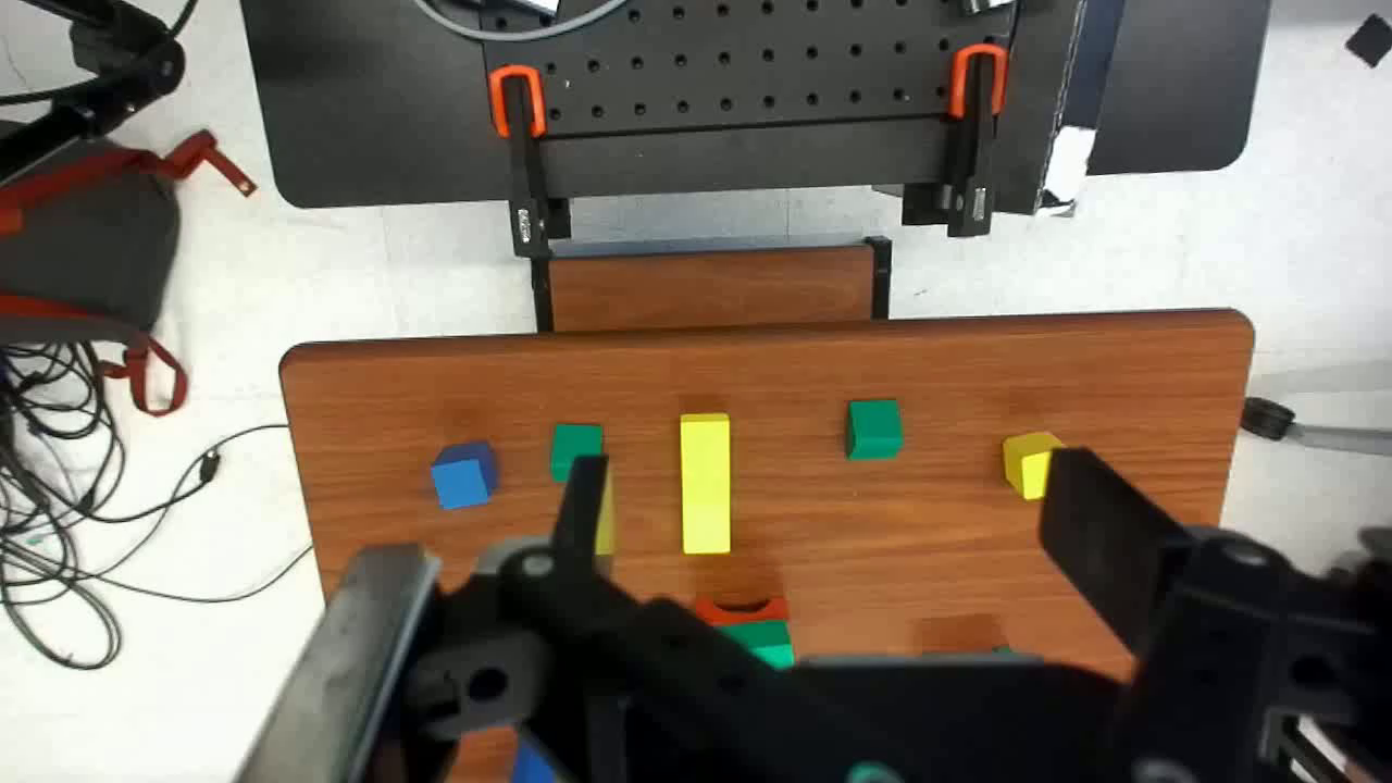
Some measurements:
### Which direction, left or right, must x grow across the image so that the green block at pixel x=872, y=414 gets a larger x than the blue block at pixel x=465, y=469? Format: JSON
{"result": "right"}

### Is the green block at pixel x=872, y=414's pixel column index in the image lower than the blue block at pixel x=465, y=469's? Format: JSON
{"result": "no"}

